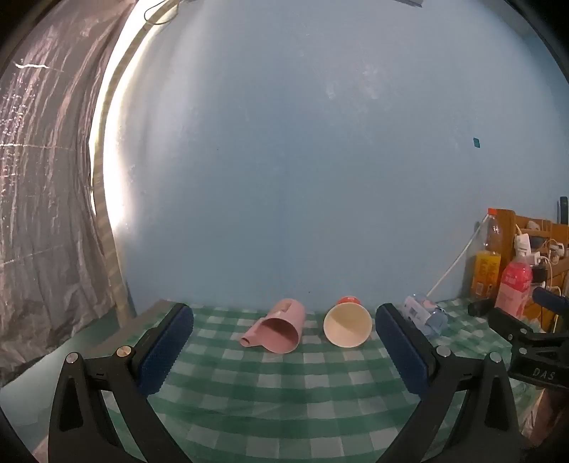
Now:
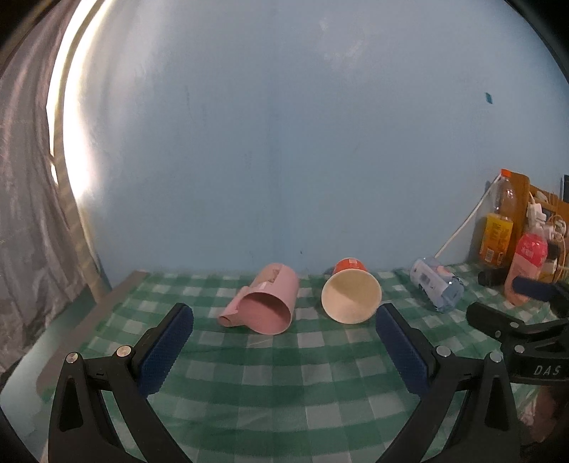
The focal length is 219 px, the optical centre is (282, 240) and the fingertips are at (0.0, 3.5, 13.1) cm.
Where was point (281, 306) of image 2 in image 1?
[291, 330]
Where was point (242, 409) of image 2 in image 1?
[256, 403]
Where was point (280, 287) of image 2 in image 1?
[291, 316]
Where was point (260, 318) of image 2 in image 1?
[274, 340]
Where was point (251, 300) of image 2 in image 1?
[267, 326]
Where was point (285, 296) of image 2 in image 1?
[295, 323]
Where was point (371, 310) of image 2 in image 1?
[364, 337]
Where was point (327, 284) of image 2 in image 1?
[328, 314]
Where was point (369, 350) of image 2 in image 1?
[361, 367]
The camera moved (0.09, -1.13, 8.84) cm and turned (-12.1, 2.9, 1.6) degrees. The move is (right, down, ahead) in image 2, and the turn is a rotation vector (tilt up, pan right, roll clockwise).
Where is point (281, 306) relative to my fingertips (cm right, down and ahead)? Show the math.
Match in image 1: (291, 330)
Lens distortion: too large to triangulate
Depth by eye: about 30.8 cm
Right of the camera: about -0.2 cm
Down from the camera: about 9.6 cm
From the fingertips = (right, down, depth) - fingertips = (-0.2, 9.6, 30.8) - (0.0, 3.5, 13.1) = (-0.2, 6.1, 17.7) cm
Between the fingers? no
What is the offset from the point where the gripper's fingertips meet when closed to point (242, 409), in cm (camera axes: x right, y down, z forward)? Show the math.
Match in image 1: (256, 403)
Lens distortion: noticeable, but triangulation still works here
Without the rotation = (256, 403) rotated by (12.1, -2.9, -1.6) degrees = (252, 342)
Parallax in y = 342 - 409 = -67 px
Pixels from centre = 342 - 240 = 102 px
Depth = (focal length * move down - pixels from centre * move ahead) / parallax = (219 * (-1.13) - 102 * 8.84) / (-67) = (-247.47 - 901.68) / (-67) = -1149.15 / (-67) = 17.2 cm
Right of the camera: about -4.2 cm
Down from the camera: about 17.4 cm
From the fingertips = (right, down, depth) - fingertips = (-4.2, 17.4, 17.2) - (0.0, 3.5, 13.1) = (-4.2, 13.9, 4.1) cm
Between the fingers? no
